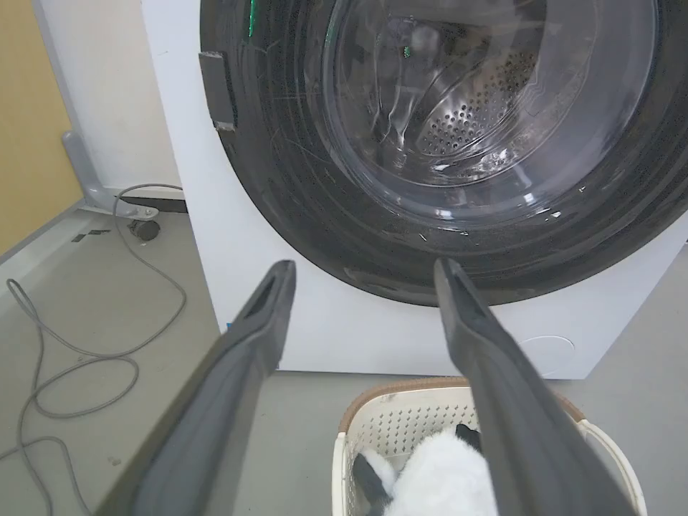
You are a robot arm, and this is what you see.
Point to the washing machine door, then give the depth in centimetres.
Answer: column 490, row 244, 40.1 centimeters
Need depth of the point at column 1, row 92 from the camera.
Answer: Around 70.0 centimeters.
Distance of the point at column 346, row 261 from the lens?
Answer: About 40.9 centimeters.
